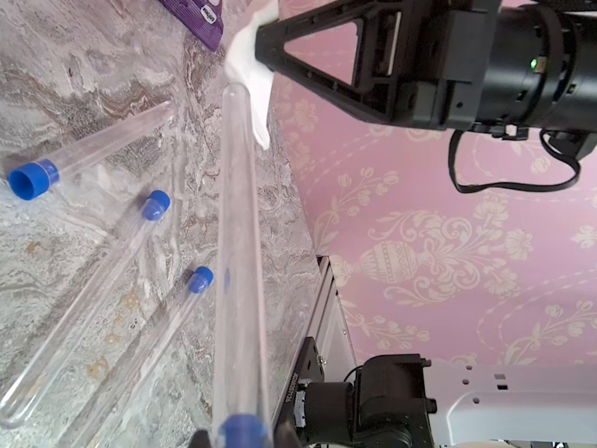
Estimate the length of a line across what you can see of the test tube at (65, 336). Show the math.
Actual span ≈ 15.6 cm
Opposite edges: (2, 426), (166, 194)
Span in the image = √((166 - 2)² + (426 - 194)²) = 284 px
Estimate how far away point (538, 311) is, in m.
0.639
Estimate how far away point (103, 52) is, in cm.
26.4
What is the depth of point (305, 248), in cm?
60.6
